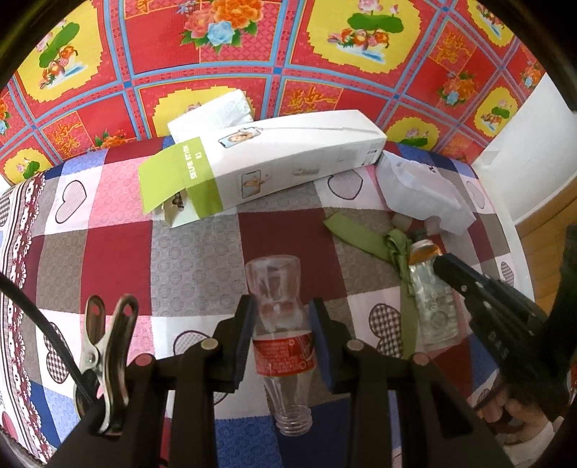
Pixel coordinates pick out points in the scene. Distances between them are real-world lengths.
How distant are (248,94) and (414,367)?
247 mm

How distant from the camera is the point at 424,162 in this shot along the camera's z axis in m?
0.26

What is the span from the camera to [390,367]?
6.8cm

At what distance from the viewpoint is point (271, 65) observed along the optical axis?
0.16 meters

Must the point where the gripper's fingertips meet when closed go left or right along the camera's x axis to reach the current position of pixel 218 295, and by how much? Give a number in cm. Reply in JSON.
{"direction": "left", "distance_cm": 4.3}

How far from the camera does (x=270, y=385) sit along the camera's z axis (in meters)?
0.10

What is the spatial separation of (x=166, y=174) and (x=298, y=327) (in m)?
0.14

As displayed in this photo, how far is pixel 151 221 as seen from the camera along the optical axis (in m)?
0.16

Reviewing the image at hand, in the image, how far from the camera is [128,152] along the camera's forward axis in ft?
0.61

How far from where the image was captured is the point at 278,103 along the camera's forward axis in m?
0.20

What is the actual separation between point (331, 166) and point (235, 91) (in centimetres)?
11.7

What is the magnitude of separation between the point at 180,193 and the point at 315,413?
20.7 centimetres

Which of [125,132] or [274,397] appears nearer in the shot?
[274,397]

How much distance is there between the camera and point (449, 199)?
17.0cm

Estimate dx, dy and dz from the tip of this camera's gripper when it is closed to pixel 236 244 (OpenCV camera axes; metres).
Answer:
(-0.032, -0.036, 0.037)

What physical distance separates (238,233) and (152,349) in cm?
11.1

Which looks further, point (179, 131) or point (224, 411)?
point (179, 131)

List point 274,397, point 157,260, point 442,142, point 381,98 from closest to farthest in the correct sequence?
point 274,397, point 157,260, point 381,98, point 442,142

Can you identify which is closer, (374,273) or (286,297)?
(286,297)

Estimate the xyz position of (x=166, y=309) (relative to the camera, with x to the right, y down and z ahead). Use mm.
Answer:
(-81, 46, 140)

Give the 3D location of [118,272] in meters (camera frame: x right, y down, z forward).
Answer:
(-0.128, 0.021, 0.142)

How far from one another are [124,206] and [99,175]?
0.07 m

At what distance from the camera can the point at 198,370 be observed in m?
0.06

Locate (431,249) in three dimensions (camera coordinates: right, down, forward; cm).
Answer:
(13.6, 0.3, 16.4)

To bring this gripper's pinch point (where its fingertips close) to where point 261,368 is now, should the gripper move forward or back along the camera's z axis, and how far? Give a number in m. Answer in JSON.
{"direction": "back", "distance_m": 0.032}

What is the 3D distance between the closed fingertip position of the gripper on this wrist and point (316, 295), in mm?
41

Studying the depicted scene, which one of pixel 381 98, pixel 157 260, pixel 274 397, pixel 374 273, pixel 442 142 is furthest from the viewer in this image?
pixel 442 142
